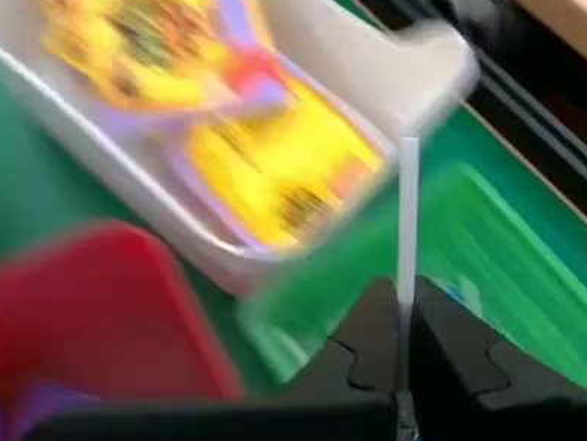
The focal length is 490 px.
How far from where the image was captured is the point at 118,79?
206 mm

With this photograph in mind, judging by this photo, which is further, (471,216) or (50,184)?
(50,184)

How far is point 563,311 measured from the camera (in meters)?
0.18

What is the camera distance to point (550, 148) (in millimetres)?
261

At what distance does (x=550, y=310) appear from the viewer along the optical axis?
0.19 m

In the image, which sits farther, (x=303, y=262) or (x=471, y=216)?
(x=471, y=216)

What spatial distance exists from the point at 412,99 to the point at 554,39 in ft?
0.61

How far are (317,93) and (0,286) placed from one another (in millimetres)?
151

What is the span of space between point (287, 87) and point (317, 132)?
0.03m

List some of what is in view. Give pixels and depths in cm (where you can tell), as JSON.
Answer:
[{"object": "green bin", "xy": [547, 281], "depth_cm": 18.5}, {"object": "white stick", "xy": [405, 227]}]

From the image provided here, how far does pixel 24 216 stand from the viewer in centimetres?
23.8

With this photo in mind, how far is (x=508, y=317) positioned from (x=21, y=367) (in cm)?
20.4

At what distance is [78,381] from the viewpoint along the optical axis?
0.20 meters

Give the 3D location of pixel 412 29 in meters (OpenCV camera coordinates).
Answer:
(0.076, -0.121, 0.301)

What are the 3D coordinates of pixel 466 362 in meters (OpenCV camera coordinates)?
(0.024, 0.020, 0.065)

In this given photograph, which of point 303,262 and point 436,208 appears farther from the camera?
point 436,208

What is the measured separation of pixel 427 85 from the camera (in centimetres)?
20.9

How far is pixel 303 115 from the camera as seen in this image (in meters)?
0.23
